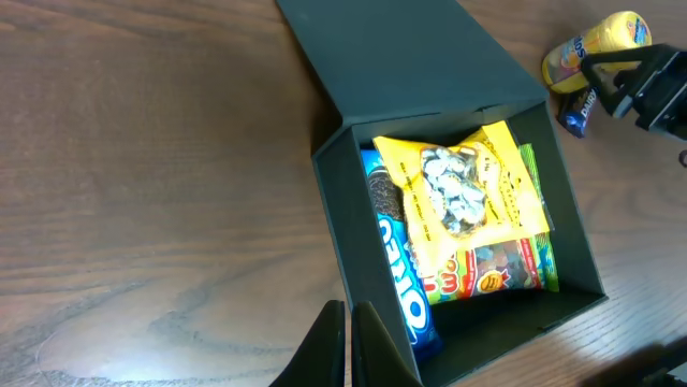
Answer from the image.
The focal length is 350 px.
### Could you estimate how far pixel (30, 307) is from the camera, in cm? Number only.
21.4

### Could you estimate how far pixel (294, 79) is from the camera, in cm? Number only.
30.5

### Could you estimate how far pixel (311, 321) is from the camera, in cm? Number only.
27.7

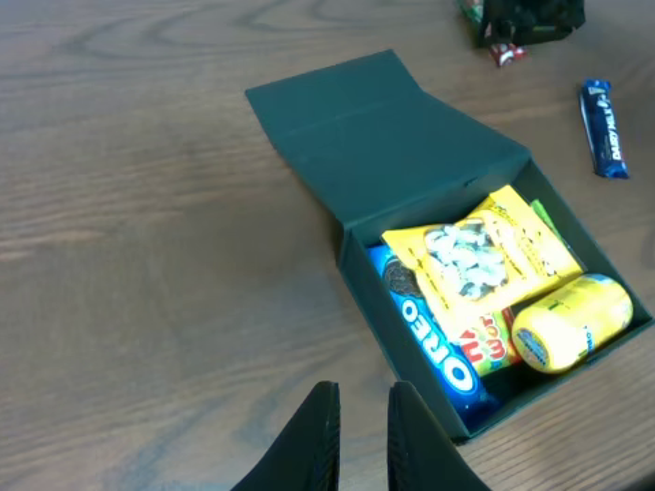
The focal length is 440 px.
### Could you estimate how far pixel (597, 222) is from the camera, in cm? Number only.
47.1

### Could you estimate how far pixel (475, 448) is from the camera, in cm? Number only.
36.7

### Could you estimate how far pixel (197, 434) is from the camera, in cm? Number only.
36.1

